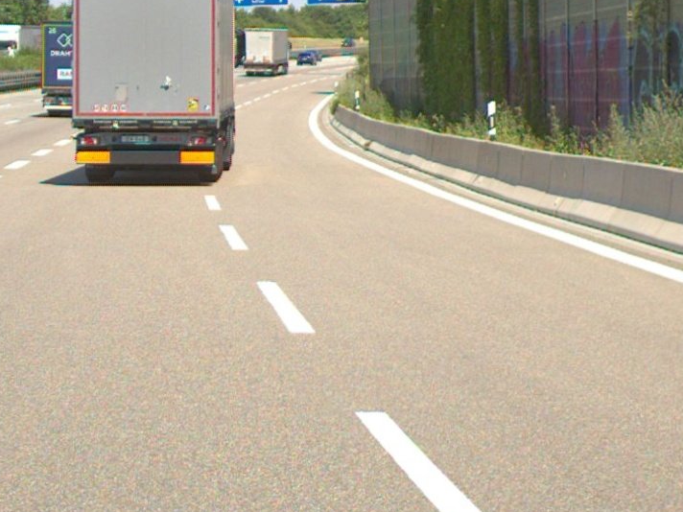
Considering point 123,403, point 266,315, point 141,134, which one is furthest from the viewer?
point 141,134

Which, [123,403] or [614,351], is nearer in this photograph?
[123,403]

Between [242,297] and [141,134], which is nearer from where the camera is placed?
[242,297]

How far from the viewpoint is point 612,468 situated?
1402 centimetres

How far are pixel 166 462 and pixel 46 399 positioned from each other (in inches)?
116

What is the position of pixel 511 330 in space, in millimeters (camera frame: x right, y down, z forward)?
(1147, 498, 22148)

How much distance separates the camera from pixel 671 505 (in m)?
12.7

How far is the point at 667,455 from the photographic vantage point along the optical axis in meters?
14.4

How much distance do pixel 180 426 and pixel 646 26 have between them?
127ft

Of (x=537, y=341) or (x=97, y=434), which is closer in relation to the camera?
(x=97, y=434)

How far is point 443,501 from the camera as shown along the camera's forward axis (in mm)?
12770

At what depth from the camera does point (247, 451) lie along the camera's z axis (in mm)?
14577

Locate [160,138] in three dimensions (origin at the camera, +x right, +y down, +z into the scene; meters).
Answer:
(-3.07, -1.98, 55.74)

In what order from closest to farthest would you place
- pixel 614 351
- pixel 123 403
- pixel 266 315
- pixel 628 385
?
pixel 123 403 < pixel 628 385 < pixel 614 351 < pixel 266 315

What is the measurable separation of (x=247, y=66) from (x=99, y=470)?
4183 cm

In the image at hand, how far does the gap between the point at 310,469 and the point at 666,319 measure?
10045mm

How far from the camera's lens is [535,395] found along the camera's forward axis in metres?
17.3

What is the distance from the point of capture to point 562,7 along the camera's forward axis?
6540cm

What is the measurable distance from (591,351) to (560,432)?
5137 mm

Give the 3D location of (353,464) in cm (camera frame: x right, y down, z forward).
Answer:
(5, 88, 1406)

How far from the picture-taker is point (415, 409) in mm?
16531

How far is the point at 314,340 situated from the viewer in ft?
68.9

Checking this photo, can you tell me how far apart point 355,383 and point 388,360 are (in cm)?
149
